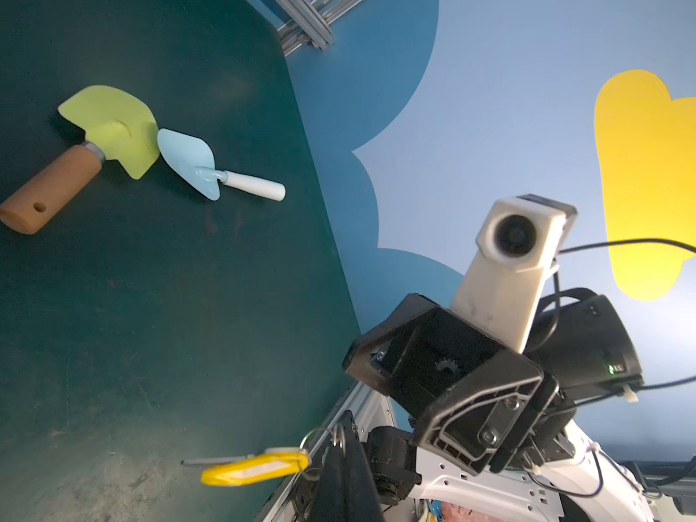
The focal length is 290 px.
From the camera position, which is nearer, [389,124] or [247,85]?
[247,85]

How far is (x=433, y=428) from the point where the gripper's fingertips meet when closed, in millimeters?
74

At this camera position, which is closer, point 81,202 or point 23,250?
point 23,250

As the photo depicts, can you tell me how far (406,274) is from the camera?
26.45 inches

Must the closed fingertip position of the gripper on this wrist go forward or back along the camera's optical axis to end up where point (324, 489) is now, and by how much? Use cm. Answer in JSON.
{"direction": "back", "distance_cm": 2.1}

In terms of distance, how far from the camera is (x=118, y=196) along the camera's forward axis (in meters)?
0.28

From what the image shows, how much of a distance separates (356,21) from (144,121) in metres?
0.51

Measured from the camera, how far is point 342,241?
0.71 meters

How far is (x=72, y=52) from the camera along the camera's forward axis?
10.88 inches

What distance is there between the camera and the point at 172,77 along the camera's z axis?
0.37 meters

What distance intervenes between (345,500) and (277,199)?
434 mm

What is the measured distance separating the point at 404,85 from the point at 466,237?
315mm

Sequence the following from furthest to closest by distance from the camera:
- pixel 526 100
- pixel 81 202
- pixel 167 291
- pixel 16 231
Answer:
pixel 526 100 → pixel 167 291 → pixel 81 202 → pixel 16 231

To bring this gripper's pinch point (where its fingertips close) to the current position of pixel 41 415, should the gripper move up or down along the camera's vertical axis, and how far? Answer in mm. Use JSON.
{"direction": "down", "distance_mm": 41}

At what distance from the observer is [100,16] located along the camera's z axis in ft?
1.01

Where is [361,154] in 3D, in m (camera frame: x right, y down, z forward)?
(0.029, -0.216, 0.672)

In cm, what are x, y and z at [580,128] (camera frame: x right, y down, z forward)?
(39.9, -20.9, 53.0)

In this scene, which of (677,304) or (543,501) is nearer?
(543,501)

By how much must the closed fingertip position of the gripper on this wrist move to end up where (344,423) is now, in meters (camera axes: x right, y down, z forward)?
(-0.004, 0.220, 0.423)

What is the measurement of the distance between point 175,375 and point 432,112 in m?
0.61

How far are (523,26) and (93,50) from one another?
0.62 m

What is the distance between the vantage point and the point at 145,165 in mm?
298

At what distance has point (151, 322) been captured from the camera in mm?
273

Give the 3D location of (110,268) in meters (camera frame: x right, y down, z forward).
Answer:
(-0.210, 0.006, 0.255)

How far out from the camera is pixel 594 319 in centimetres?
18.8

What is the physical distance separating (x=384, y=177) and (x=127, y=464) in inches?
23.75

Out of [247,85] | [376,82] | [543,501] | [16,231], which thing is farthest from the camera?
[376,82]
